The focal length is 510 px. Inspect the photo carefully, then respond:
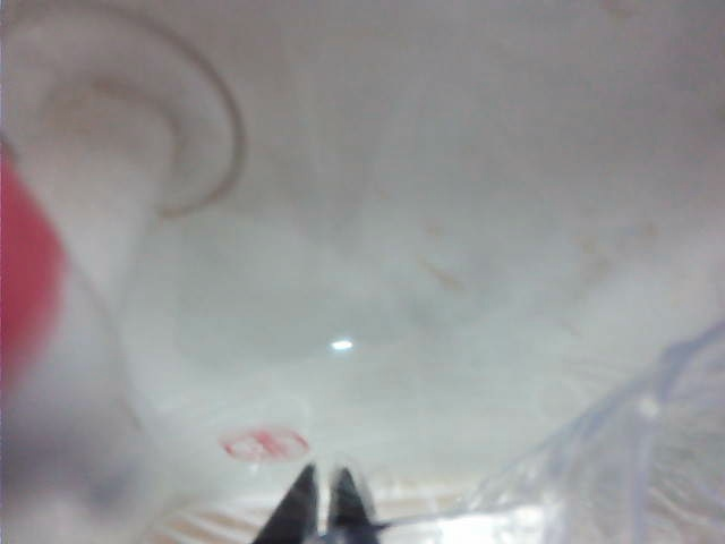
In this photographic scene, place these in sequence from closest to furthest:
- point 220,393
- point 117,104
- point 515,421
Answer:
point 117,104
point 220,393
point 515,421

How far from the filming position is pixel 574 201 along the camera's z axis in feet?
0.279

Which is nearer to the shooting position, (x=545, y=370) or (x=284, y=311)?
(x=284, y=311)

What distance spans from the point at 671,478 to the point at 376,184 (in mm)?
108

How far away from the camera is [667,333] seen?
12.2cm

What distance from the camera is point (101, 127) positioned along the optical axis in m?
0.067

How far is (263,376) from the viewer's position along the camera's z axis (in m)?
0.123

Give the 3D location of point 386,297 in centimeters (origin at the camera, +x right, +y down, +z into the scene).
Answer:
(0.3, 0.5, 10.3)

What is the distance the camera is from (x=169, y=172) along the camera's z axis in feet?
0.244

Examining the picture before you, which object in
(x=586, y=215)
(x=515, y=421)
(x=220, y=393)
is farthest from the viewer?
(x=515, y=421)

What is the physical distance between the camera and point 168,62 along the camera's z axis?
0.203 feet

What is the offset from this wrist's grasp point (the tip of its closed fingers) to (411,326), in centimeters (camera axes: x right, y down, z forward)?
(1.8, -2.6, 1.7)

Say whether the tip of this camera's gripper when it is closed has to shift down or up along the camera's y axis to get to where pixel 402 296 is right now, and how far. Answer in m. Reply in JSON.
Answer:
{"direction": "up", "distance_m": 0.033}

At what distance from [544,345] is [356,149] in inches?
2.90

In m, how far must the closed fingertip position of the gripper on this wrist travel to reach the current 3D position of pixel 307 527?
0.016

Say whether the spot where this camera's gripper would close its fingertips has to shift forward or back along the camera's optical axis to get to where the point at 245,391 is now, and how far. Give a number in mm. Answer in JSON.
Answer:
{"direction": "forward", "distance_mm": 34}

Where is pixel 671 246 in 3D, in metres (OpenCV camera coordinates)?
(0.055, -0.005, 0.096)

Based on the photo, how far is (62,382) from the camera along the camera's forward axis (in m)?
0.117

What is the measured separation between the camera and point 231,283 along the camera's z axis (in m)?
0.095

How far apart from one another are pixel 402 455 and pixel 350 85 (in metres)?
0.139

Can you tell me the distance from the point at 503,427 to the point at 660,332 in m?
0.060

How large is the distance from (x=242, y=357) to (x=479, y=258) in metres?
0.057

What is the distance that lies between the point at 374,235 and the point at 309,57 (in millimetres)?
33

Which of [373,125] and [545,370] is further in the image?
[545,370]

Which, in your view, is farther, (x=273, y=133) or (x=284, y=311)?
(x=284, y=311)

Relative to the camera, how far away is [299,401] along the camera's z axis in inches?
5.35

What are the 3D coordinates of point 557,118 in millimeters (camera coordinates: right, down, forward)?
(26, -22, 72)
